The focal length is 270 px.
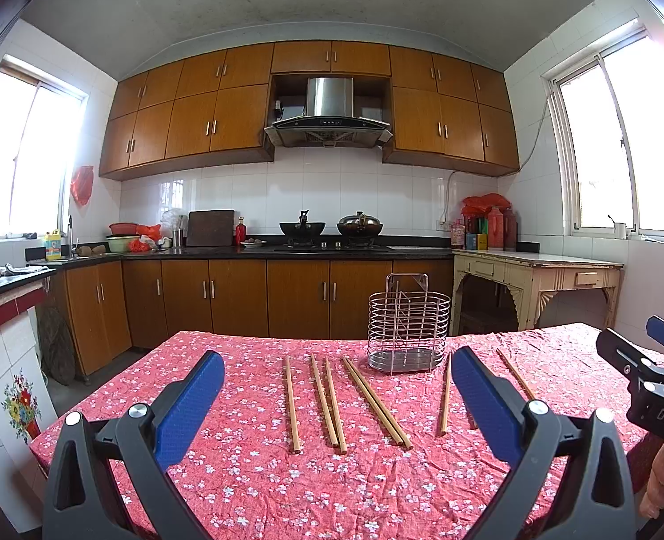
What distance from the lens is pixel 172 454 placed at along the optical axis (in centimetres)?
6.2

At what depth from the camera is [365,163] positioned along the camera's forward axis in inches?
82.68

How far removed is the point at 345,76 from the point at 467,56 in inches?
44.02

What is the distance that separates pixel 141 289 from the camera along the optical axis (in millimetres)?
1591

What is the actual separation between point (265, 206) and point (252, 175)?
0.938 ft

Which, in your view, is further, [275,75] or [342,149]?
[342,149]

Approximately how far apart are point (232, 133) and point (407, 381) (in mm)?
1901

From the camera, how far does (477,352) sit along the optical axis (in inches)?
20.42

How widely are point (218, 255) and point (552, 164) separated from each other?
2.364 m

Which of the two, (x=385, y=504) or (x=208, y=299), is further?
(x=208, y=299)

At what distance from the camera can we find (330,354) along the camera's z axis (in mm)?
541

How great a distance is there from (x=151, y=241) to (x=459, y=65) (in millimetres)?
2995

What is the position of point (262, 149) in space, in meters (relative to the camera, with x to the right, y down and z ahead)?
(-0.493, -0.851, 1.769)

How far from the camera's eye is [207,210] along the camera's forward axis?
2.107 meters

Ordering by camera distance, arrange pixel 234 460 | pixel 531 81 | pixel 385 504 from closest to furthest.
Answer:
pixel 385 504, pixel 234 460, pixel 531 81

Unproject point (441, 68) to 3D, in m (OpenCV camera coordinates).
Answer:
(0.874, -1.645, 1.651)

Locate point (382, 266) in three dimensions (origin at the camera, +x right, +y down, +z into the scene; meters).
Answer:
(0.302, -0.019, 1.620)

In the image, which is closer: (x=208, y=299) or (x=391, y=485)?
(x=391, y=485)

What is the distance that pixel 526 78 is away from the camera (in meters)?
1.373

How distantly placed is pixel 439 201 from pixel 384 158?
589 mm

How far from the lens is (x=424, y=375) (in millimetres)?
438

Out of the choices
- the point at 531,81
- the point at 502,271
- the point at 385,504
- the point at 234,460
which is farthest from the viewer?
the point at 531,81

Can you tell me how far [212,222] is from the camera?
6.735 feet
